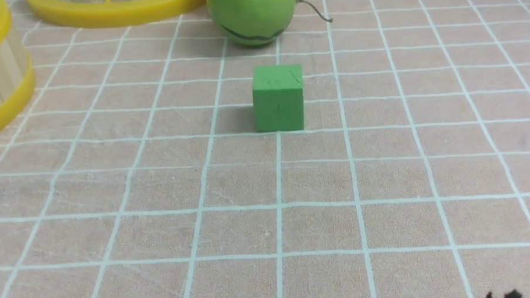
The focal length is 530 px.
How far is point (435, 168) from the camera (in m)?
0.34
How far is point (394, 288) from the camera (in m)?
0.27
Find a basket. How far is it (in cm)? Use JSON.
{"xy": [108, 14], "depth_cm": 51.2}
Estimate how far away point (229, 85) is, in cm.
43.2
